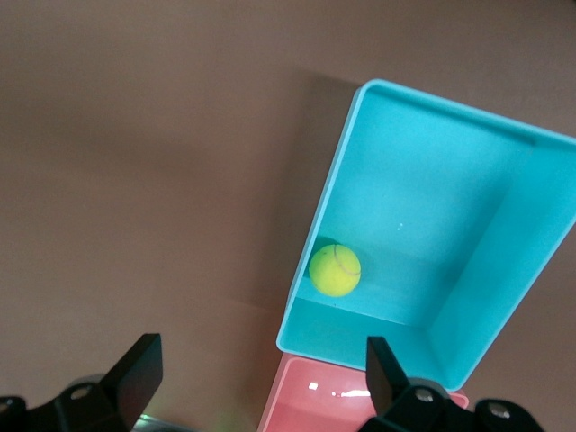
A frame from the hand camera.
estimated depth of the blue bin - 17 inches
